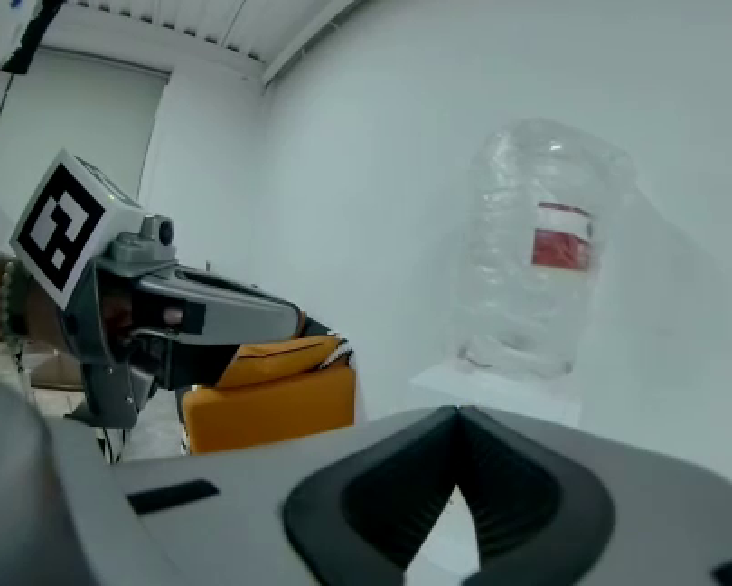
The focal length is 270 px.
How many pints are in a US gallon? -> There are eight pints in a US gallon.
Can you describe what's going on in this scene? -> A gray gripper with dark fingertips is in the foreground, and a second gripper carrying a black-and-white marker is on the left. Behind them is a white-walled room with an orange seat and a large clear plastic water bottle with a red and white label, standing upside down on a white base.
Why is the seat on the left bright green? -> It's orange, not green.
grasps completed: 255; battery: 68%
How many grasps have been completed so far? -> 255 grasps.
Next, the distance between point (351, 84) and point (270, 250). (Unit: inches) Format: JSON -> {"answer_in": 50.9}
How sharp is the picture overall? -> Rather soft and slightly blurry.
